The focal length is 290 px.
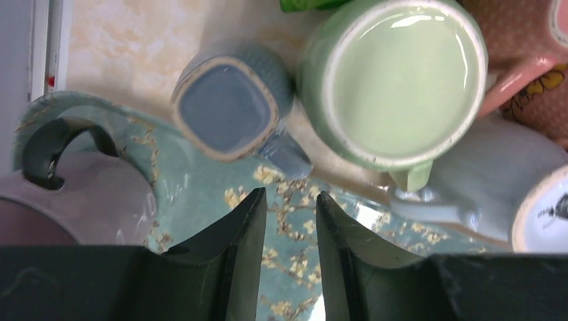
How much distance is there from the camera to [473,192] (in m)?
0.166

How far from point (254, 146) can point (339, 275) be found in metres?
0.072

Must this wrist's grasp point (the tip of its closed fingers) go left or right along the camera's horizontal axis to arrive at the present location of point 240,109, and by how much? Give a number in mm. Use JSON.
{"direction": "left", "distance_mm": 21}

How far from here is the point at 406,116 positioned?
0.128 metres

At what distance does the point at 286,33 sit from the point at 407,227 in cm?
18.0

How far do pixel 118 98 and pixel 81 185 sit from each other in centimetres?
7.6

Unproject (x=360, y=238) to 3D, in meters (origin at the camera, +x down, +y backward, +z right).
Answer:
(0.023, -0.086, 0.021)

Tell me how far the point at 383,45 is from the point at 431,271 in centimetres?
10.5

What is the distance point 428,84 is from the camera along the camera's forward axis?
12.4cm

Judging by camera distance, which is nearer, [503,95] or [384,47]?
[384,47]

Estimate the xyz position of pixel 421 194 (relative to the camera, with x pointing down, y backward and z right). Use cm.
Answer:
(2.3, -19.3, 8.9)

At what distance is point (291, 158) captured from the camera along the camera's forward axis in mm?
150

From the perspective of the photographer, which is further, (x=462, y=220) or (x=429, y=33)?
(x=462, y=220)

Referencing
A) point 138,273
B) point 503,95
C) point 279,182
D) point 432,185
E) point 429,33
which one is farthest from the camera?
point 279,182

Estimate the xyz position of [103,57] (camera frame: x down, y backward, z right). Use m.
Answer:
(-0.071, -0.197, -0.127)

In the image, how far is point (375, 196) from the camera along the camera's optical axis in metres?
0.233

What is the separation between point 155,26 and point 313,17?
10.6 centimetres

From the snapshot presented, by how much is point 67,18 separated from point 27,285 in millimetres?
223

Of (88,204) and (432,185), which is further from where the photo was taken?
(432,185)

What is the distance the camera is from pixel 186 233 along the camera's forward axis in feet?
0.770

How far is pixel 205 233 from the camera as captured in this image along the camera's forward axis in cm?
9.0

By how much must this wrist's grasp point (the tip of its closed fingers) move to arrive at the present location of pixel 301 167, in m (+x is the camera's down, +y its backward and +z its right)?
(-0.016, -0.005, 0.007)

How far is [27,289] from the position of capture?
3.1 cm

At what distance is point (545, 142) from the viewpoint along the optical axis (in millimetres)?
158

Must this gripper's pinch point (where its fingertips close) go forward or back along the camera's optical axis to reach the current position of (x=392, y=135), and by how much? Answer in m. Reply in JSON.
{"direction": "back", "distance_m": 0.019}

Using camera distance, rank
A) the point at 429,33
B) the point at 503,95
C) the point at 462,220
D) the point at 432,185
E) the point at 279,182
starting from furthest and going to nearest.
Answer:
the point at 279,182, the point at 432,185, the point at 462,220, the point at 503,95, the point at 429,33

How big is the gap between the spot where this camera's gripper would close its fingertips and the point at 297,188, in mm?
78
